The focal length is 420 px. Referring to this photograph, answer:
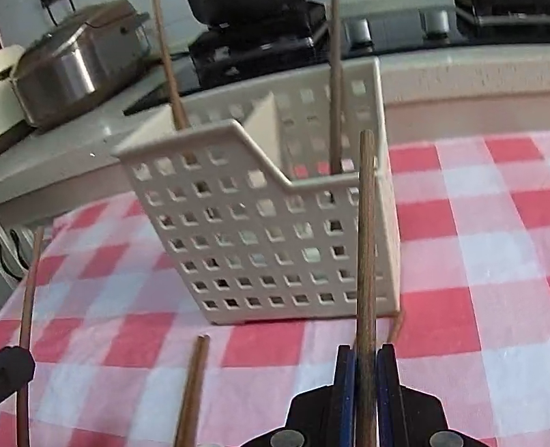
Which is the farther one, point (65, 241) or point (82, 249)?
point (65, 241)

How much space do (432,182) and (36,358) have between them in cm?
41.5

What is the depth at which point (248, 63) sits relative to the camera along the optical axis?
0.619 metres

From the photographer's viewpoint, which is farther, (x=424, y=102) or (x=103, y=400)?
(x=424, y=102)

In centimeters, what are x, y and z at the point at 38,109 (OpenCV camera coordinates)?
(-50.6, -24.1, 76.3)

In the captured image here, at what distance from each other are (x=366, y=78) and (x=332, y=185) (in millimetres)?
81

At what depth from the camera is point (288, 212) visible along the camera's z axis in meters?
0.227

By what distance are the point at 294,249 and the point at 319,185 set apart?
0.048 meters

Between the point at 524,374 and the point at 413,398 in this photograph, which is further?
the point at 524,374

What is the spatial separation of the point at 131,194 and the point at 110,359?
318 millimetres

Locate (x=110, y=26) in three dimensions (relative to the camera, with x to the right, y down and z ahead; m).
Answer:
(-0.365, -0.411, 0.776)

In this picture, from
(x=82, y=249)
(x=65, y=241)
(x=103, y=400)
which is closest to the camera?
(x=103, y=400)

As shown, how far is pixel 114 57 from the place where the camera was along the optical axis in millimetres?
805

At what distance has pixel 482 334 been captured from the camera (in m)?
0.224

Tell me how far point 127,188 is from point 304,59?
30.6 cm

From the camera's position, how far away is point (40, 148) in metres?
0.682

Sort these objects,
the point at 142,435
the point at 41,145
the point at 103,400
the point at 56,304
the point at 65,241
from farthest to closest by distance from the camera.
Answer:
the point at 41,145
the point at 65,241
the point at 56,304
the point at 103,400
the point at 142,435

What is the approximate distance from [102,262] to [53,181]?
0.230 m

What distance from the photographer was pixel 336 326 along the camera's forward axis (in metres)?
0.268

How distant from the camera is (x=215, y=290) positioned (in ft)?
0.919

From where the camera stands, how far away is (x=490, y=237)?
0.958 feet

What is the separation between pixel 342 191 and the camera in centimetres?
21.1

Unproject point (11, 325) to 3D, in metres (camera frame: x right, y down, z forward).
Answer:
(-0.309, 0.105, 0.404)
